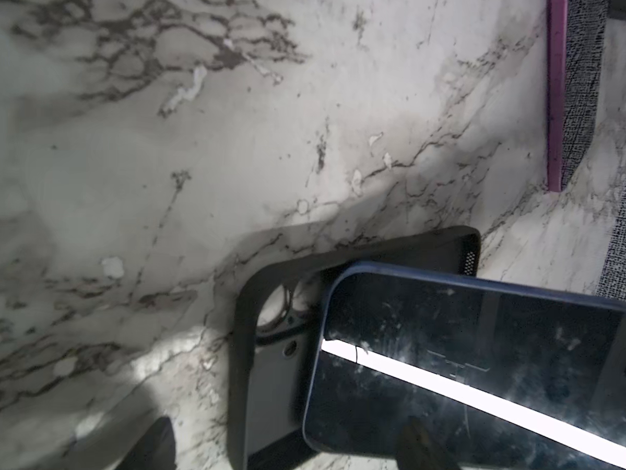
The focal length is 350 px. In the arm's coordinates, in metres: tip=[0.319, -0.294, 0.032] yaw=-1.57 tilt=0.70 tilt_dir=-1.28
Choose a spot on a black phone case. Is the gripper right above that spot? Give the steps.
Black phone case: at (271, 358)
Where the gripper would land: (240, 399)
Error right in the image ≈ 0.014 m
Error up in the image ≈ 0.007 m
Image right, in the arm's axes = (cos(yaw), sin(yaw)) = (cos(-1.57), sin(-1.57)) = (0.001, -1.000)
Image up, in the arm's axes = (-sin(yaw), cos(yaw)) = (1.000, 0.001)
Move = error right · image right + error up · image up = 0.014 · (0.001, -1.000) + 0.007 · (1.000, 0.001) = (0.007, -0.014) m
Target = tip + move = (0.319, -0.294) + (0.007, -0.014) = (0.326, -0.308) m
Length of the move = √(0.007² + (-0.014)²) = 0.016 m
Lined up (within 0.02 m)? 0.016 < 0.02, so yes
